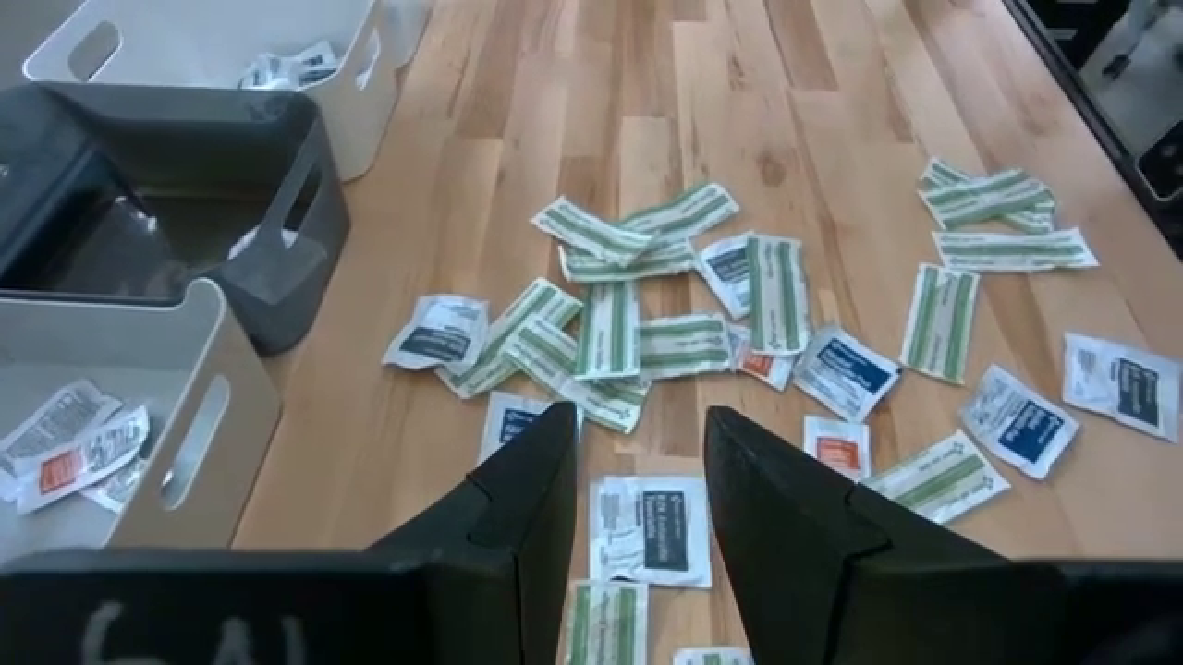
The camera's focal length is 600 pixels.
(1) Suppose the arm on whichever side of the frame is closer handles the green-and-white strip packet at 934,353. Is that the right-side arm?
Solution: yes
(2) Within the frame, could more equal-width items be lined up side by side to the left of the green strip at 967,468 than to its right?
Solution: yes
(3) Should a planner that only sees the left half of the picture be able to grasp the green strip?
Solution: no
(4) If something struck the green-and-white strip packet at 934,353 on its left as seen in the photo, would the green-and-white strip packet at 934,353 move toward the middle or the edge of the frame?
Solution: the edge
